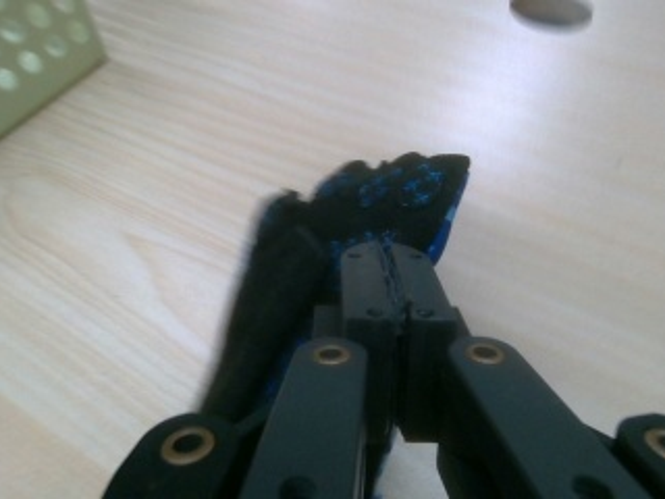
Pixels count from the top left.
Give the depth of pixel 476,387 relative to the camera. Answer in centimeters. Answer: 6.2 centimeters.
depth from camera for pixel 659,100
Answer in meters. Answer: 0.235 meters.
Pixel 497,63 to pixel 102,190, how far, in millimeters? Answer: 219 millimeters.
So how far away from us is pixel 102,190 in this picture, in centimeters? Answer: 20.3 centimeters.
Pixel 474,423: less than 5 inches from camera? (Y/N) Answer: Y.
